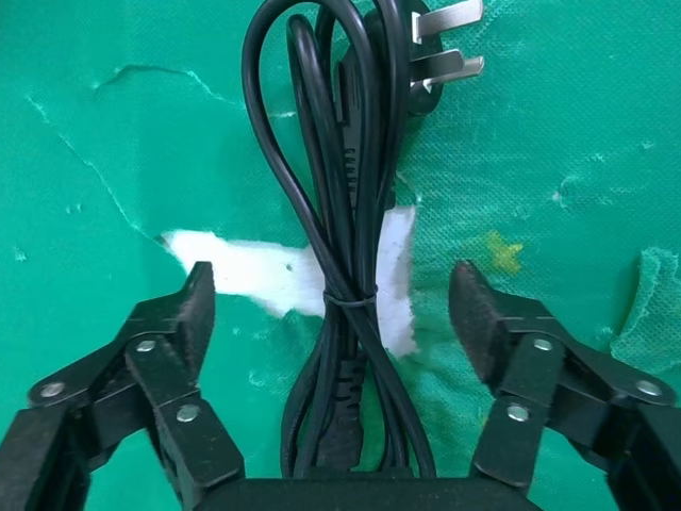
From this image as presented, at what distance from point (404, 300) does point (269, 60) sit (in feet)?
0.364

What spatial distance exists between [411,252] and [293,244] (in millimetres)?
49

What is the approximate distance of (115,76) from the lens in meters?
0.193

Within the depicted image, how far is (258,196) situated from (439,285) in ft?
0.274

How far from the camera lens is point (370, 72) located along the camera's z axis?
0.137m

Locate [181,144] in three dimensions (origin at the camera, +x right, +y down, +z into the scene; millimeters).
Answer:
(-68, -48, 194)

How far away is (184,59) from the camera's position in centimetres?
18.7

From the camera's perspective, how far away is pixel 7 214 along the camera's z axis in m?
0.213

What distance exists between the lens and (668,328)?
18.2 centimetres

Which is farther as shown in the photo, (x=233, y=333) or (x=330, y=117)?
(x=233, y=333)

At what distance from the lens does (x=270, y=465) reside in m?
0.219

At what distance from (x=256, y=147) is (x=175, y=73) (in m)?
0.047

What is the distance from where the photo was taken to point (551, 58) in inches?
6.67

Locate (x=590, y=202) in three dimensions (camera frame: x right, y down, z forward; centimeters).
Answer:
(9.1, -1.9, 17.6)

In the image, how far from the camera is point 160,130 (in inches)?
7.64

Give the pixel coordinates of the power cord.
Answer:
(343, 213)

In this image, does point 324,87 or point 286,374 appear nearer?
point 324,87
